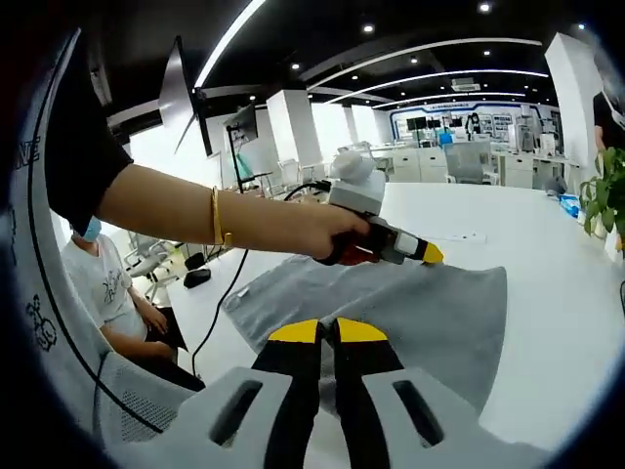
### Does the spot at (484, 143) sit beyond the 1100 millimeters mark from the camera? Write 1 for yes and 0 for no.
1

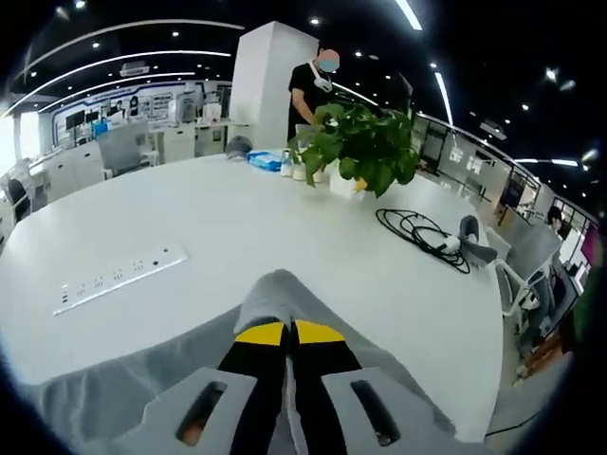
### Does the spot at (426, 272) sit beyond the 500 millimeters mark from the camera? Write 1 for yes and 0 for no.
0

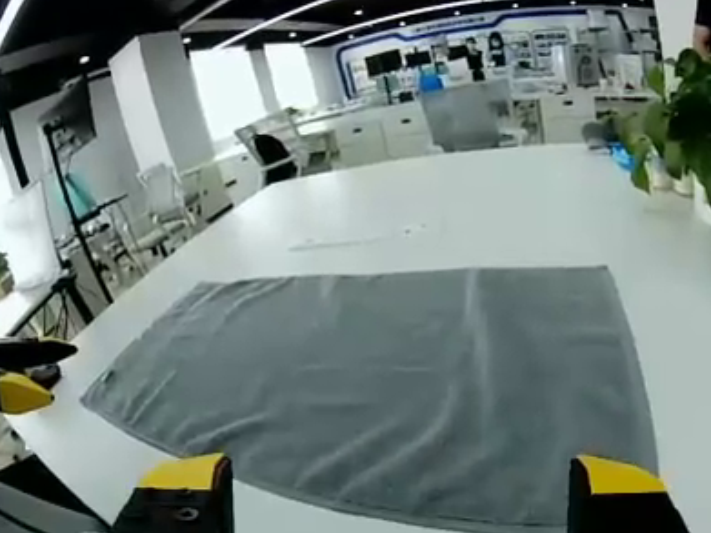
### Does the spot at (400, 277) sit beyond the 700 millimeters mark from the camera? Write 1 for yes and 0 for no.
0

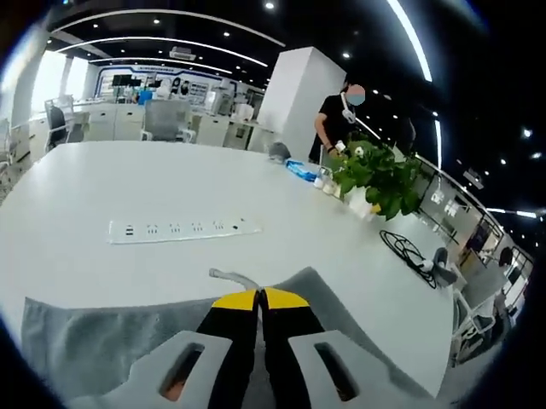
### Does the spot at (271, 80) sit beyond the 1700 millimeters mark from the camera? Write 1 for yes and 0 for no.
1

